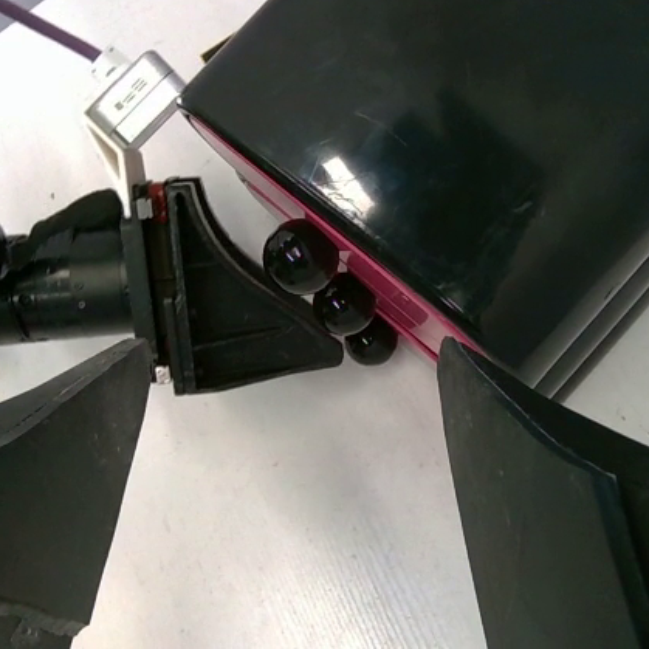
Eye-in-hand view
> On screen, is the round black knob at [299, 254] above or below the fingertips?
above
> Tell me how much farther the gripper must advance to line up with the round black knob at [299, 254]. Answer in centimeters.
8.1 centimeters
